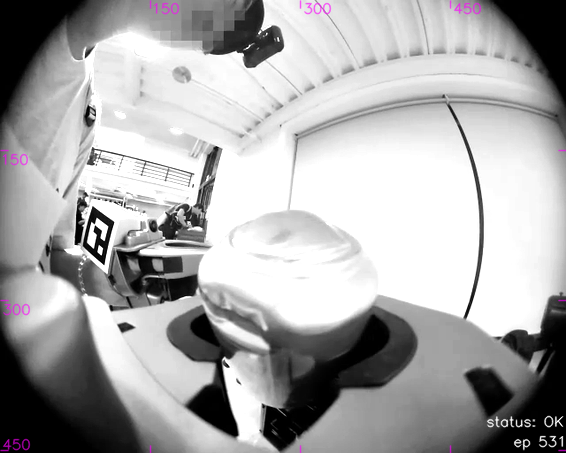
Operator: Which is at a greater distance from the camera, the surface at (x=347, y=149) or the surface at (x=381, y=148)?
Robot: surface at (x=347, y=149)
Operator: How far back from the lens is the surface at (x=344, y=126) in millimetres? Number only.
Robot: 1104
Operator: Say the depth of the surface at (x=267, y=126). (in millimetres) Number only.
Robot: 1585
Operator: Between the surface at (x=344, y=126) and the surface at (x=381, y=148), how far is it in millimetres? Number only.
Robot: 477
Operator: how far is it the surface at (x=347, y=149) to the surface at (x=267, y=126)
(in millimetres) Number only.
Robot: 1155
